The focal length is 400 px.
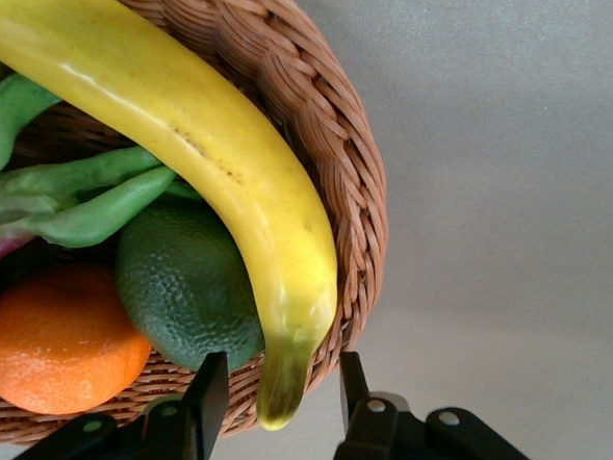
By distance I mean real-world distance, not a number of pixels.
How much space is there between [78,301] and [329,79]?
0.468ft

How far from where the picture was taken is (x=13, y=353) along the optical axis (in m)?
0.162

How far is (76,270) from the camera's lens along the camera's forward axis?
0.191 meters

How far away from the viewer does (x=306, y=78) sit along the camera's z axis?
132 mm

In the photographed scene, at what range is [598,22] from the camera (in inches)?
7.34

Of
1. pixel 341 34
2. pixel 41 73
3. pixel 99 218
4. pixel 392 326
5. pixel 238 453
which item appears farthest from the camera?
pixel 238 453

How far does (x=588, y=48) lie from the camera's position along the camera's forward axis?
0.191m

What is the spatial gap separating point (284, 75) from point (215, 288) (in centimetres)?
8.5

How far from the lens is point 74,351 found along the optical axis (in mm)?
168

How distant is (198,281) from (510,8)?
18.6cm

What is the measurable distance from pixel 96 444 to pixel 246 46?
127mm

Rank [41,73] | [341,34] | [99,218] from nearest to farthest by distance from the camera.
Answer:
[41,73] → [99,218] → [341,34]

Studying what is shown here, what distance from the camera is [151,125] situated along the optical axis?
0.457 ft

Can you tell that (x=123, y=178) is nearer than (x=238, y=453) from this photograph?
Yes

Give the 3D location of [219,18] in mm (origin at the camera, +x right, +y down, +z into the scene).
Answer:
(-29, -71, 133)

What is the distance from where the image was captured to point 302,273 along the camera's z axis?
0.504ft

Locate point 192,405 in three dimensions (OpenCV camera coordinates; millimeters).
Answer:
(-34, 53, 121)

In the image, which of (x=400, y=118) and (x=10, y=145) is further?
(x=400, y=118)

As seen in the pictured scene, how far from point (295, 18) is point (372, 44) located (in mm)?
78

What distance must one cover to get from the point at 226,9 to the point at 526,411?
33.2cm

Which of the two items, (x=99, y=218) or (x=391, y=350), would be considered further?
(x=391, y=350)

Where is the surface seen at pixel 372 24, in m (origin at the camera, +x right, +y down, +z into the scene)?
(0.031, -0.096, 0.185)

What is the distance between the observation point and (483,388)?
29.0 cm
